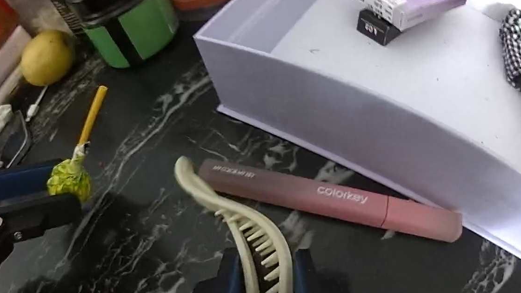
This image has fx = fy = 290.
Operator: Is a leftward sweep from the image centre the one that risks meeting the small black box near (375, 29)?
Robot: no
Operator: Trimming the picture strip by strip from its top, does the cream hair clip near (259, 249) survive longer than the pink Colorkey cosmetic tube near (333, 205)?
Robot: yes
